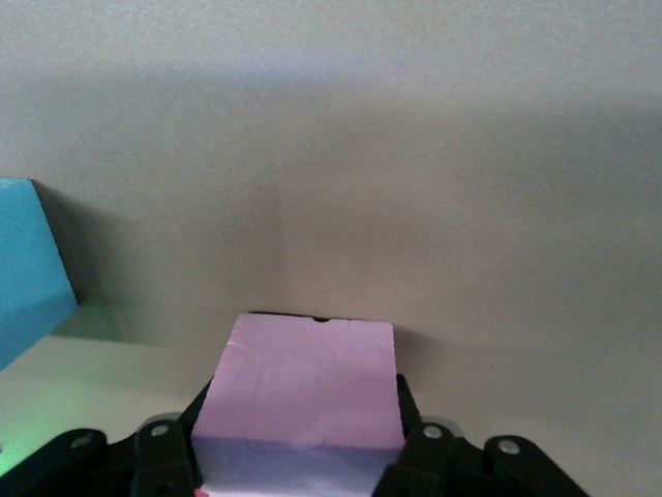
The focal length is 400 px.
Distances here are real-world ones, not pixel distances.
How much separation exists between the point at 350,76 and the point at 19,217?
13.3cm

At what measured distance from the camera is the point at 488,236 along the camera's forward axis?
0.135m

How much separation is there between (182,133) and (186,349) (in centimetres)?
9.7

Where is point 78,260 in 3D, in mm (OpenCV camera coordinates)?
(-108, 3, 168)

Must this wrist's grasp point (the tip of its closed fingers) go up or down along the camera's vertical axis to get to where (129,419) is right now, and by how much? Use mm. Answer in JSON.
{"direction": "down", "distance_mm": 26}

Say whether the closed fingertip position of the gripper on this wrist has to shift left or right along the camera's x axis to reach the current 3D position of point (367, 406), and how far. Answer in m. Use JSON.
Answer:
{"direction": "right", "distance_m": 0.021}

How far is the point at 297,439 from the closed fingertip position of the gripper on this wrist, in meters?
0.051

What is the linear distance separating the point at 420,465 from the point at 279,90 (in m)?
0.111

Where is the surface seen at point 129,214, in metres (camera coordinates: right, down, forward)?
(-0.079, -0.015, 0.153)

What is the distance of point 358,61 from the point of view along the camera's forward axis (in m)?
0.117

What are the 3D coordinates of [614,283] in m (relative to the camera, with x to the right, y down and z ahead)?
(0.095, 0.010, 0.135)

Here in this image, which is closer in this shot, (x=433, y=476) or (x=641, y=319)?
(x=433, y=476)

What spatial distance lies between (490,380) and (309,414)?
0.269 ft

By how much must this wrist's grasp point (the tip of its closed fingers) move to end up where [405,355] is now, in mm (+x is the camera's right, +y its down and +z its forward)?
(40, -20, -1)

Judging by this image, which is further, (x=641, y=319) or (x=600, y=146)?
(x=641, y=319)

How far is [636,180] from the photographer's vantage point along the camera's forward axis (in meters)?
0.119

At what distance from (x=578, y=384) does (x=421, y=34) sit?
0.461ft

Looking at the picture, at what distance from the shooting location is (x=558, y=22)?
0.344 ft

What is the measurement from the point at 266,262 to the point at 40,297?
0.093 m

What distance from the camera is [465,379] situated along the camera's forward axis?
16.4cm

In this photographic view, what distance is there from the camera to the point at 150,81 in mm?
129

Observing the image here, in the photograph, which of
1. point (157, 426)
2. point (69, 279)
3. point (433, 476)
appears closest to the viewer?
point (433, 476)

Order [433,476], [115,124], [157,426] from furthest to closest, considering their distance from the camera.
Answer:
1. [115,124]
2. [157,426]
3. [433,476]

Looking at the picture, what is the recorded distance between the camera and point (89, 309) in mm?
180

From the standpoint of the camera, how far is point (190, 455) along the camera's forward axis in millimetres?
113

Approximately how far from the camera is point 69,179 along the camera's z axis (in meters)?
0.150

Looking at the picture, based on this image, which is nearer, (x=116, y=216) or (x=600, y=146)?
(x=600, y=146)
